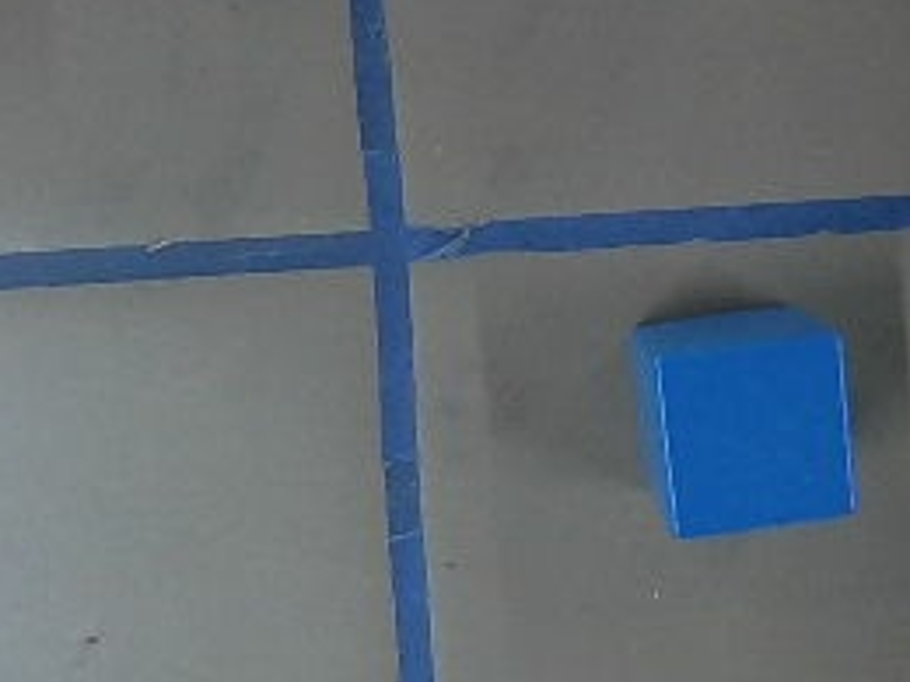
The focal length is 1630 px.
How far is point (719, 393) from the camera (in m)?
0.413
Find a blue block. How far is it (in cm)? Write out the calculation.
Location: (743, 389)
Edges: (731, 312), (762, 527)
Size in pixels = √((762 - 731)² + (527 - 312)²) = 217 px
True size ≈ 5.9 cm
Depth = focal length × true size / size in pixels = 1630 × 5.9 / 217 = 44.3 cm
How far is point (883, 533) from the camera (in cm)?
47.2
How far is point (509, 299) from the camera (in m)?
0.456
